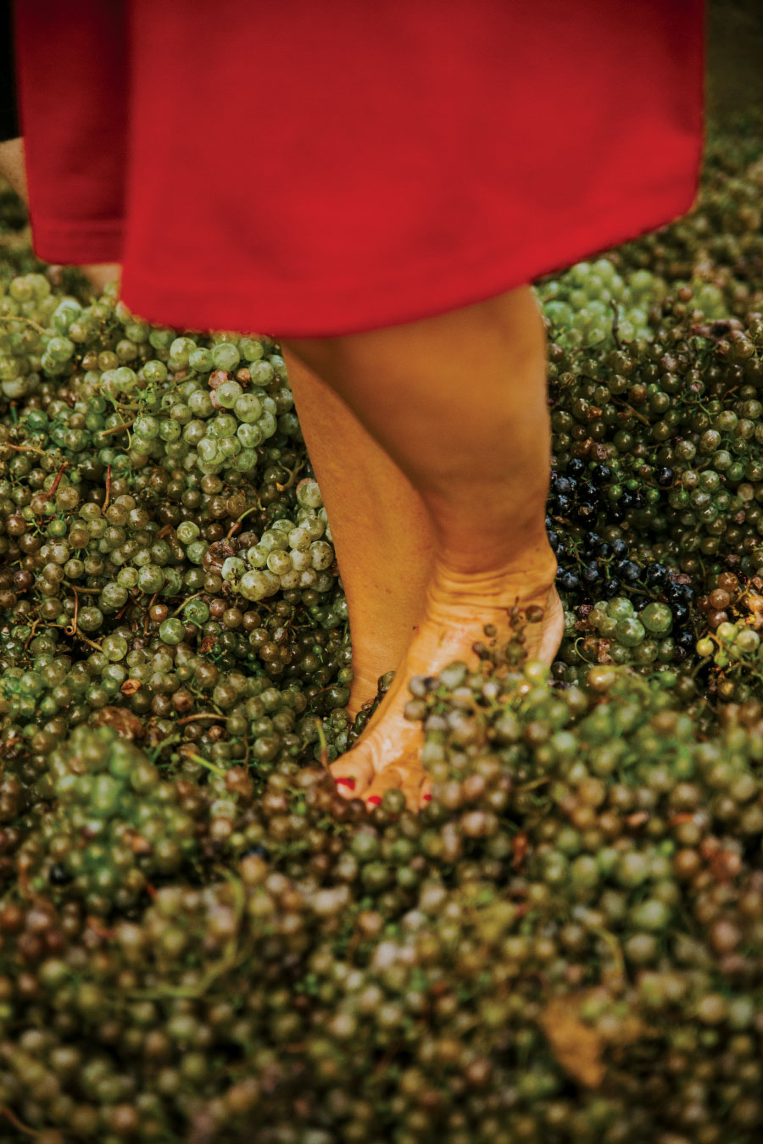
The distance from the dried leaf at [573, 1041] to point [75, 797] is 29.8 cm.
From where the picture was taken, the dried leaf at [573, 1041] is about 62.2 cm away.
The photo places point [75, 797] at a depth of 70.7 cm.
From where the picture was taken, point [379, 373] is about 69.1 cm away.
